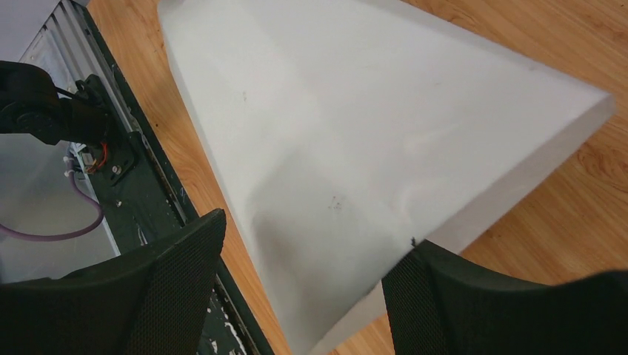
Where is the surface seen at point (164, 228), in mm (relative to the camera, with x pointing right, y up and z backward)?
(-204, -73, -443)

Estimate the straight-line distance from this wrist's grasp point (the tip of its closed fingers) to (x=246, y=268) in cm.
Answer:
26.3

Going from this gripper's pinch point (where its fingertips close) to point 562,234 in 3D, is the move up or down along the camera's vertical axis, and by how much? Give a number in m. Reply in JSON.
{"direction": "down", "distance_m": 0.029}

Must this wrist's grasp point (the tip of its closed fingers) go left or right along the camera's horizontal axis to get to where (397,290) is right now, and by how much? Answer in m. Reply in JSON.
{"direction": "right", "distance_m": 0.034}

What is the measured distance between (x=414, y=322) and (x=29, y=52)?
857 millimetres

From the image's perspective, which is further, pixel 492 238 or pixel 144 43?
pixel 144 43

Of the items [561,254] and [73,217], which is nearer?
[561,254]

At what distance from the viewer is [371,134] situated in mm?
138

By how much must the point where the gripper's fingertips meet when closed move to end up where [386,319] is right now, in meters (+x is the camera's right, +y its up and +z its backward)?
(0.080, -0.122, -0.164)

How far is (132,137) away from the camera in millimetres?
483

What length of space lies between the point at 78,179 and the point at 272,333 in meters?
0.422

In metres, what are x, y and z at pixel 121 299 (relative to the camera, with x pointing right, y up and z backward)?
(-0.041, -0.027, -0.068)

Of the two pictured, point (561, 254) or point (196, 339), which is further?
point (561, 254)

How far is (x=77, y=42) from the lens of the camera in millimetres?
575

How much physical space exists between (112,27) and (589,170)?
2.238ft

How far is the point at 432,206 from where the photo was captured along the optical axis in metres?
0.114

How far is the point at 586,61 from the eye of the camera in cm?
26.7

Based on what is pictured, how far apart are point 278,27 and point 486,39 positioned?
8.20 inches

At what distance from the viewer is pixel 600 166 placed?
0.257m

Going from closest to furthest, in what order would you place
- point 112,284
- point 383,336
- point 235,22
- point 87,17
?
point 112,284 < point 235,22 < point 383,336 < point 87,17

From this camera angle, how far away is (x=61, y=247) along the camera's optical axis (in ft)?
1.750

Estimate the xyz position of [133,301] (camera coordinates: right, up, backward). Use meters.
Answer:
(-0.041, -0.029, -0.072)

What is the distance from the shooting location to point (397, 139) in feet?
0.431

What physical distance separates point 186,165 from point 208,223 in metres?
0.345

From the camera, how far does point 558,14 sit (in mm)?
278

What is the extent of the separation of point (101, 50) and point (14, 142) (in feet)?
0.924

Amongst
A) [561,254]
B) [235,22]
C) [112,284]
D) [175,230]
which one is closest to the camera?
[112,284]
